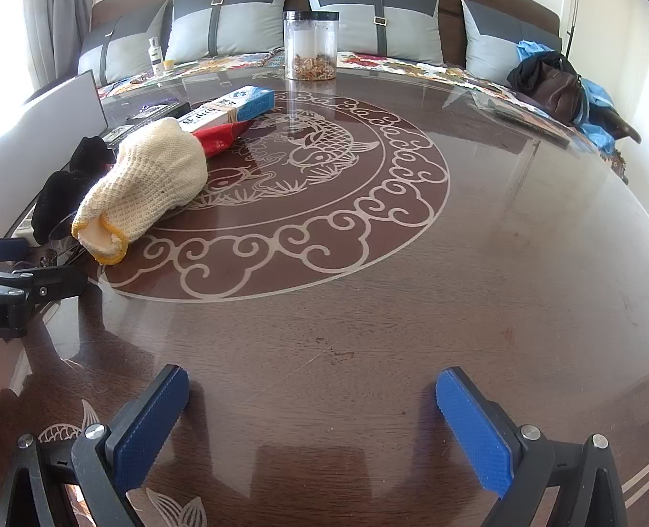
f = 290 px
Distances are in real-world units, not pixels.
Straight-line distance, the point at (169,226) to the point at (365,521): 189 millimeters.
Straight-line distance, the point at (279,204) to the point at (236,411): 126 millimeters.
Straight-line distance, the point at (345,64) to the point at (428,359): 945 millimeters.
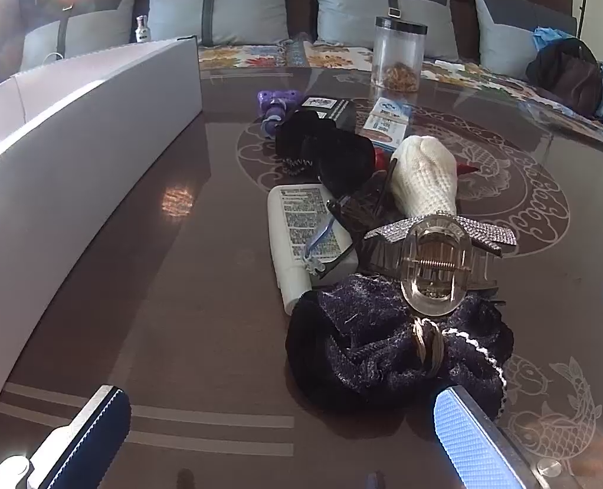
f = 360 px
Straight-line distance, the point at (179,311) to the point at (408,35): 530 millimeters.
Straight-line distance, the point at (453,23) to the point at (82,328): 1645 millimeters.
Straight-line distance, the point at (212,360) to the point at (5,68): 1850 millimeters.
